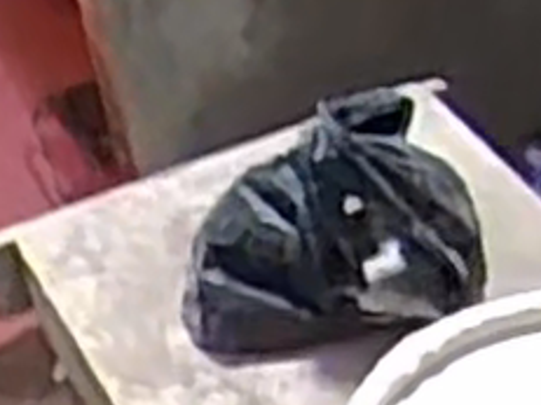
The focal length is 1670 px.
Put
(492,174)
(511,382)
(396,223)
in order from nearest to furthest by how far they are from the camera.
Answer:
(511,382), (396,223), (492,174)

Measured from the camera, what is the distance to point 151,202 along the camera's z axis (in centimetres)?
142.1

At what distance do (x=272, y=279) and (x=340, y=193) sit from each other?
95mm

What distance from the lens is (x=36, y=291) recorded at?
1432 millimetres

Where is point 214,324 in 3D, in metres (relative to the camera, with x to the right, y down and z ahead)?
(-0.043, 0.093, 1.275)

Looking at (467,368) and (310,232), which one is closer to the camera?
(467,368)

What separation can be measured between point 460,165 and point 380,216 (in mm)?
156

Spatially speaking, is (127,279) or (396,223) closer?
(396,223)

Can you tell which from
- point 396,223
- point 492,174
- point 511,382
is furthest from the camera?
point 492,174

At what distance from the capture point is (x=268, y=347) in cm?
126.5

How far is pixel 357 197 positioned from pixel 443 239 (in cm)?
8.0

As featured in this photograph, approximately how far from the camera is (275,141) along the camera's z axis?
1476mm

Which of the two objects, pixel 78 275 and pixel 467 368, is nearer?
pixel 467 368

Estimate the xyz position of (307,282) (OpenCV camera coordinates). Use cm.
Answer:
(2.8, 5.9, 123.4)

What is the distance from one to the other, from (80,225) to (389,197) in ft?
1.013

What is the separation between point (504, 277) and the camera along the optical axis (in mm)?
1299

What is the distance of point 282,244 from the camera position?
48.76 inches

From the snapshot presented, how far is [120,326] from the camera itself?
1323mm

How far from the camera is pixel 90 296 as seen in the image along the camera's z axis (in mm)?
1351

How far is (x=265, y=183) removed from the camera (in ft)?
4.109

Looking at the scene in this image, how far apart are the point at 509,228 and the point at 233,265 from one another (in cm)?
22.5

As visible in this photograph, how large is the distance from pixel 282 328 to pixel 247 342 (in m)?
0.032

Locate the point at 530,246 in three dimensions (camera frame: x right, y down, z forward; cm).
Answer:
(20.6, 3.5, 131.3)
